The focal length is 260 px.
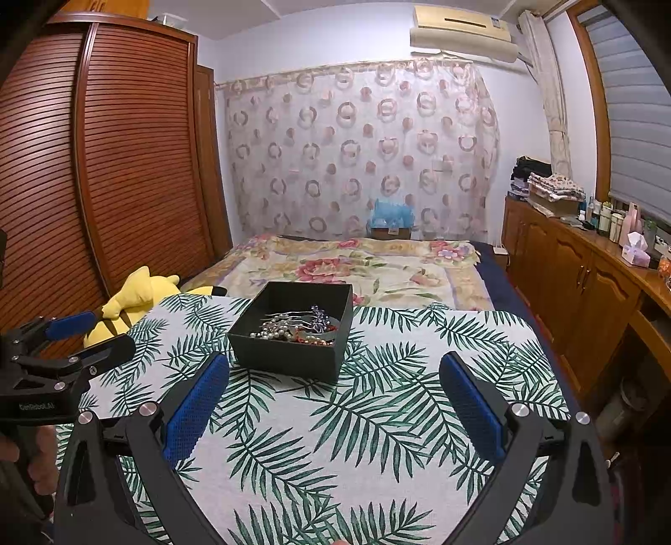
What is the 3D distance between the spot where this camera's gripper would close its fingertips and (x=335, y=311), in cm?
24.2

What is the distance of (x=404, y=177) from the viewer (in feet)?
6.187

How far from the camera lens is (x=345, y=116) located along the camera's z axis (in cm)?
174.0

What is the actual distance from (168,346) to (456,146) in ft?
6.954

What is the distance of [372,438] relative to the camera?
0.212 meters

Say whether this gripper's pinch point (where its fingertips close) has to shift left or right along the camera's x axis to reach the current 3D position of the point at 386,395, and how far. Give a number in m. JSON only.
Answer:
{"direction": "right", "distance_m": 0.056}

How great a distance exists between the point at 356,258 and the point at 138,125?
1.259 metres

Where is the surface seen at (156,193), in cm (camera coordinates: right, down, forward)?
(-81.5, -41.1, 93.3)

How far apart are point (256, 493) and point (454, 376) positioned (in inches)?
7.85

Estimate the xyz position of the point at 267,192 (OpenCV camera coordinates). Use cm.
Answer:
(-58.8, -80.9, 215.3)

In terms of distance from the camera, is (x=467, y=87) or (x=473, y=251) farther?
(x=467, y=87)

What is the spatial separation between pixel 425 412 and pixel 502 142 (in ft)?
7.207

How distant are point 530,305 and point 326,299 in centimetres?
168.5

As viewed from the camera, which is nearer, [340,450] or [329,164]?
[340,450]

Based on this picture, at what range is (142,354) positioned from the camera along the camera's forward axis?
0.322 meters

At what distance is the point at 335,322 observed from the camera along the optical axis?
35.7 centimetres

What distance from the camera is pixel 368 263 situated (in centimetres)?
123.9

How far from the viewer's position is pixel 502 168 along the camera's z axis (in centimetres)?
162.7

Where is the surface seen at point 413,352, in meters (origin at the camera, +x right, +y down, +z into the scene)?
(0.101, 0.088, 0.308)

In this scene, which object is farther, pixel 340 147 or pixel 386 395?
pixel 340 147

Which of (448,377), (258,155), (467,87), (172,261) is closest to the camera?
(448,377)

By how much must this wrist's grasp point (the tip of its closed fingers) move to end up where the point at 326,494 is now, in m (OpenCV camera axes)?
(-0.007, 0.141, 0.035)

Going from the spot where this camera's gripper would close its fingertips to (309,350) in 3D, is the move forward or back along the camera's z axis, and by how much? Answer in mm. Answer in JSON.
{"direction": "forward", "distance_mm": 130}

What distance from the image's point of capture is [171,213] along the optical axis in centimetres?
104.9

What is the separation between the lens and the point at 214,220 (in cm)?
138.3

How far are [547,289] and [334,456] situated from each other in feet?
5.271

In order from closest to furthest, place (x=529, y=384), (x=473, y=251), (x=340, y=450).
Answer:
1. (x=340, y=450)
2. (x=529, y=384)
3. (x=473, y=251)
